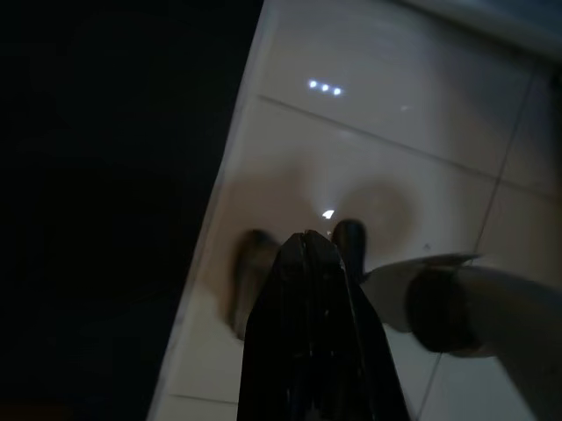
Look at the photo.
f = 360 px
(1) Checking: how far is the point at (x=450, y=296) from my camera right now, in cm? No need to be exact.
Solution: Approximately 32cm
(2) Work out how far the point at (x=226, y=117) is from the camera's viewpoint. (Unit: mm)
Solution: Approximately 600mm
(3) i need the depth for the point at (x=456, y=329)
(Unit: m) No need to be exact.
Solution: Approximately 0.32m
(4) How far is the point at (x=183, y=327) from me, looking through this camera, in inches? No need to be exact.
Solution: Approximately 25in
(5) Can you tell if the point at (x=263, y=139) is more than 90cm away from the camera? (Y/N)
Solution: N
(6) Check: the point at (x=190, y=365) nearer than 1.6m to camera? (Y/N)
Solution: Y
